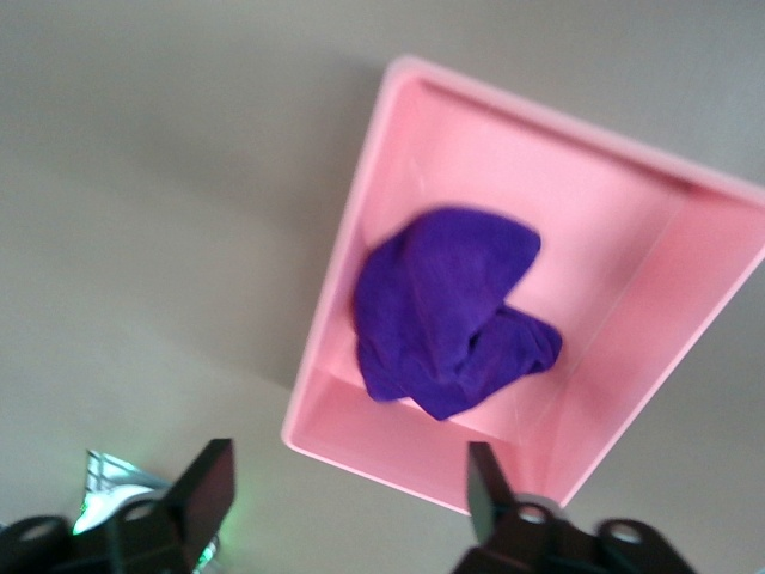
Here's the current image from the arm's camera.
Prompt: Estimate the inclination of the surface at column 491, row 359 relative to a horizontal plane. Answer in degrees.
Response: 36

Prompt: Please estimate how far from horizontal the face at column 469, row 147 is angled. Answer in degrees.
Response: 1

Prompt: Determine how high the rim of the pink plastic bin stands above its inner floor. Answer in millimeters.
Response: 99

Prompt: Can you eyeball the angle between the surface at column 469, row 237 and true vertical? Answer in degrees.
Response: 65

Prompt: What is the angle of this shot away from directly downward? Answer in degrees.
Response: 28

